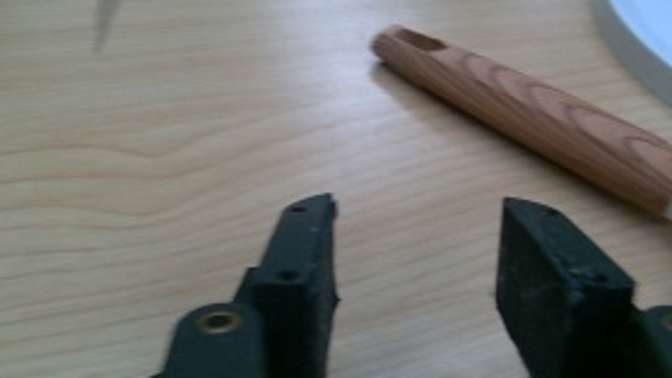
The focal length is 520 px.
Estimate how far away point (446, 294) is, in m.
0.137
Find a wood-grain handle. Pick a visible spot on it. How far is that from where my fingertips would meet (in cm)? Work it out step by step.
Where the fingertips would meet: pixel (413, 240), depth ≈ 11.2 cm
Wood-grain handle: pixel (600, 148), depth ≈ 15.1 cm
Ahead = object depth - fingertip depth = 15.1 - 11.2 = 3.9 cm
Right of the fingertips ≈ 5.8 cm
Down from the fingertips ≈ -2.6 cm
Distance = √(ahead² + right² + down²) = √(3.9² + 5.8² + (-2.6)²) = 7.5 cm
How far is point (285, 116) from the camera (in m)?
0.180
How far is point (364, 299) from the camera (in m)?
0.136
